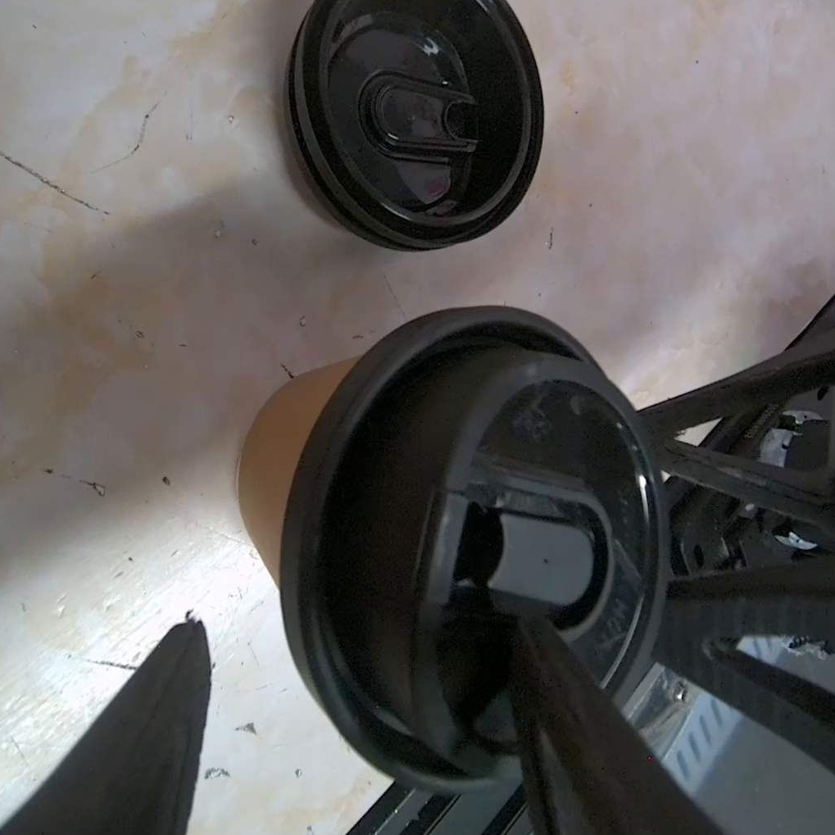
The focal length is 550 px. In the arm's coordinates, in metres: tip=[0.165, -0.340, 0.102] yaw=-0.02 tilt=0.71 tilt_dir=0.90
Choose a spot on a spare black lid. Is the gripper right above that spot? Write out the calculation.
Spare black lid: pixel (415, 103)
Going straight down, the gripper lands at: (351, 657)
Offset right in the image ≈ 0.061 m
Offset up in the image ≈ 0.137 m
Image right, in the arm's axes = (cos(yaw), sin(yaw)) = (cos(-0.02), sin(-0.02)) = (1.000, -0.020)
Image up, in the arm's axes = (-sin(yaw), cos(yaw)) = (0.020, 1.000)
Move = offset right · image right + offset up · image up = 0.061 · (1.000, -0.020) + 0.137 · (0.020, 1.000) = (0.064, 0.136) m
New position = tip + move = (0.165, -0.340) + (0.064, 0.136) = (0.229, -0.204) m
Length of the move = √(0.064² + 0.136²) = 0.150 m
Lined up (within 0.02 m)? 0.150 ≥ 0.02, so no
